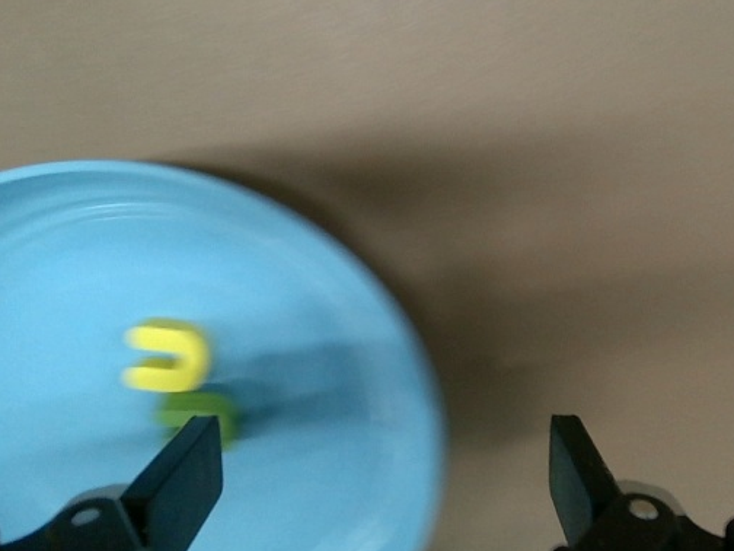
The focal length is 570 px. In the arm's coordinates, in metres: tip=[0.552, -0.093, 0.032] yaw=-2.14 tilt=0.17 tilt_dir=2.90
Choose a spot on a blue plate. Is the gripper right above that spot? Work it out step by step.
Blue plate: pixel (389, 356)
Where the gripper would land: (387, 381)
Offset right in the image ≈ 0.002 m
Offset up in the image ≈ 0.010 m
Image right, in the arm's axes = (cos(yaw), sin(yaw)) = (cos(-2.14), sin(-2.14)) = (-0.539, -0.842)
Image up, in the arm's axes = (-sin(yaw), cos(yaw)) = (0.842, -0.539)
Move = offset right · image right + offset up · image up = 0.002 · (-0.539, -0.842) + 0.010 · (0.842, -0.539) = (0.007, -0.007) m
Goal = tip + move = (0.552, -0.093) + (0.007, -0.007) = (0.559, -0.100) m
Distance to move = √(0.007² + (-0.007)²) = 0.010 m
Lined up (within 0.02 m)? 0.010 < 0.02, so yes
